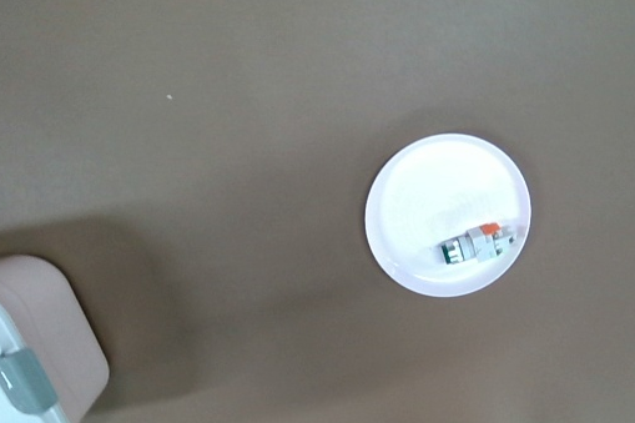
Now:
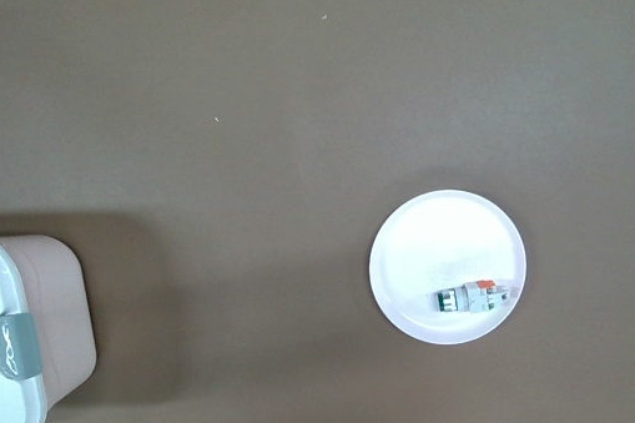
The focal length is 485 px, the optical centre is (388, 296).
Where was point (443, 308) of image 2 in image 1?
[449, 261]
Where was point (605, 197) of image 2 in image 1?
[608, 113]
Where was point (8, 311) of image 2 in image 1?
[5, 350]
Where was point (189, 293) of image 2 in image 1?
[185, 286]
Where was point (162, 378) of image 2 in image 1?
[179, 372]
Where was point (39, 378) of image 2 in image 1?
[57, 407]
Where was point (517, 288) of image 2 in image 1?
[523, 227]
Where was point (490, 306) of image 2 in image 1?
[498, 251]
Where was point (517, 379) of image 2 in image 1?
[533, 317]
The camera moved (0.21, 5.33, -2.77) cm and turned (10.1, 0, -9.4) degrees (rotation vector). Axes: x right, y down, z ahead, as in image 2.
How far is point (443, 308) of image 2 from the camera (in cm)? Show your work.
Match in image 1: (449, 261)
Lens distortion: small
Corrected for the turn = (449, 261) rotated by (-10.1, 0, 9.4) degrees = (447, 357)
Disparity in y = 357 - 308 = 49 px
Pixels from centre = 357 - 296 = 61 px
Depth = (focal length * move down - pixels from centre * move ahead) / disparity = (485 * 5.33 - 61 * (-2.77)) / 49 = (2585.05 - (-168.97)) / 49 = 2754.02 / 49 = 56.2 cm
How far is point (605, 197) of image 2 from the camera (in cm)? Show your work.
Match in image 1: (608, 113)
Lens distortion: small
Corrected for the turn = (608, 113) rotated by (-10.1, 0, 9.4) degrees = (618, 241)
Disparity in y = 241 - 197 = 44 px
Pixels from centre = 241 - 296 = -55 px
Depth = (focal length * move down - pixels from centre * move ahead) / disparity = (485 * 5.33 - (-55) * (-2.77)) / 44 = (2585.05 - 152.35) / 44 = 2432.7 / 44 = 55.3 cm
